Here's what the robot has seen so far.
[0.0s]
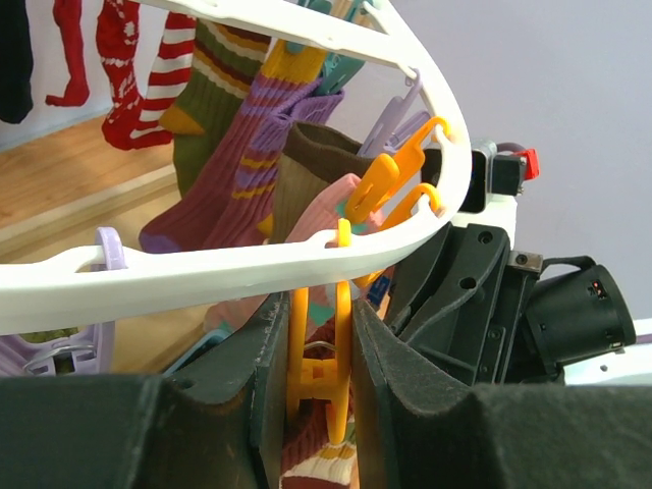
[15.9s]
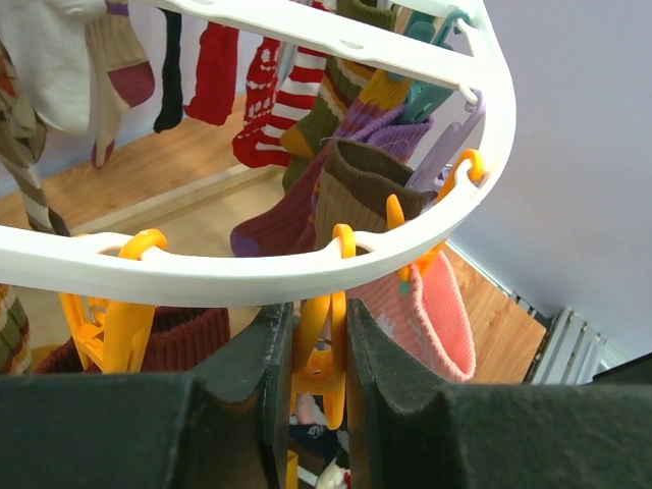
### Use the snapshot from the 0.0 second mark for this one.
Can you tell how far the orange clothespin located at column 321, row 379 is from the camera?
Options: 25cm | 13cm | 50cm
13cm

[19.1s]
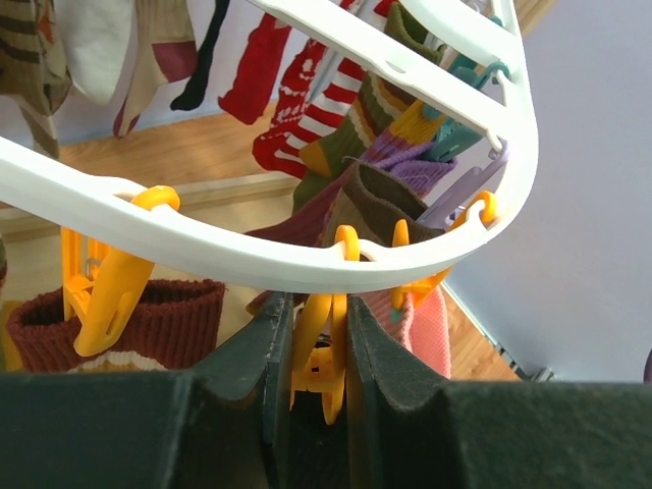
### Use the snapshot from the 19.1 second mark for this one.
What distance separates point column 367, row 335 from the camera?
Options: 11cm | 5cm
11cm

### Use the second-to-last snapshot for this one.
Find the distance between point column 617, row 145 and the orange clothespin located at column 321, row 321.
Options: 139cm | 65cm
65cm

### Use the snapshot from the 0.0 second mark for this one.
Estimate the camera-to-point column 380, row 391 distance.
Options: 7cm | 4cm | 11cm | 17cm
7cm

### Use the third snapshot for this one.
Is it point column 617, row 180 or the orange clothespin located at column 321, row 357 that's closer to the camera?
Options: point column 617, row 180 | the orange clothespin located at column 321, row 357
the orange clothespin located at column 321, row 357

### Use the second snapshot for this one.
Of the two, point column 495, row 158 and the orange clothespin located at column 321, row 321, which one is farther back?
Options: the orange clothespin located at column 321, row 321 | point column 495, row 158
point column 495, row 158

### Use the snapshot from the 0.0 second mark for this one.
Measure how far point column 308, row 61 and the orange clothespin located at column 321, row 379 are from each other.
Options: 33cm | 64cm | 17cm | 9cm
17cm

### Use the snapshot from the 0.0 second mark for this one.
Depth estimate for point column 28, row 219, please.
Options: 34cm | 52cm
52cm

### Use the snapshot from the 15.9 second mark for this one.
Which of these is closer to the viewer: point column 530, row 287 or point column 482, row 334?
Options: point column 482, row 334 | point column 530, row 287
point column 482, row 334

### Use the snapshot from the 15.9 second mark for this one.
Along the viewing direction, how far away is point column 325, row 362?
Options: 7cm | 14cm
14cm

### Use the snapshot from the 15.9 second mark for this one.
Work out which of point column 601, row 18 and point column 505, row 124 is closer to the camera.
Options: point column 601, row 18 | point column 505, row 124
point column 505, row 124

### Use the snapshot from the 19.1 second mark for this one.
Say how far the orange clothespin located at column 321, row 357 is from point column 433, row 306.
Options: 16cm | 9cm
9cm

